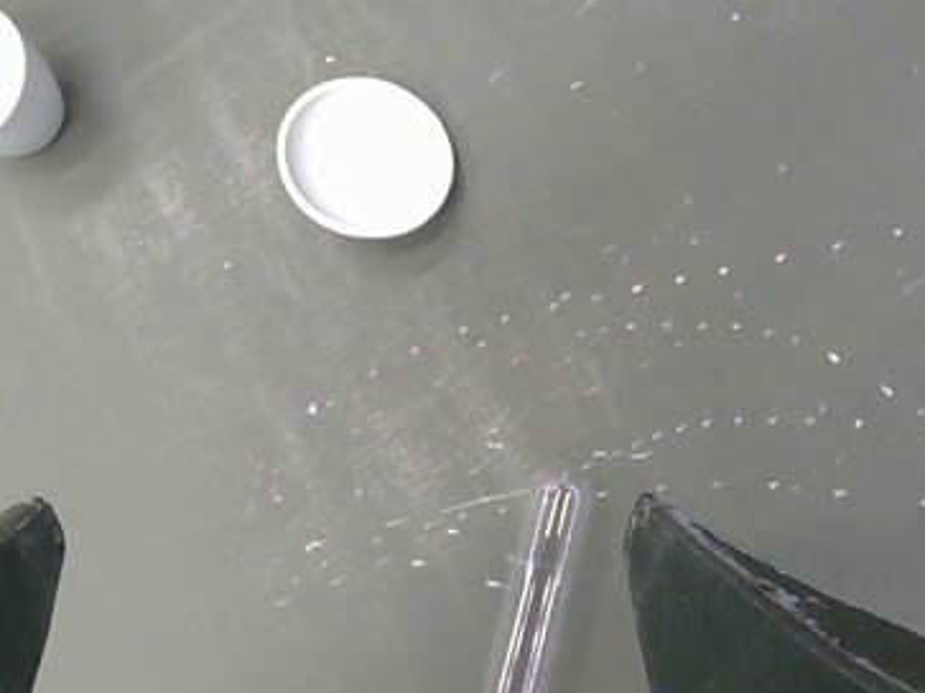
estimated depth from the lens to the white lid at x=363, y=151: 300mm
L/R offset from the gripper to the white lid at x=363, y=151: right: 3mm
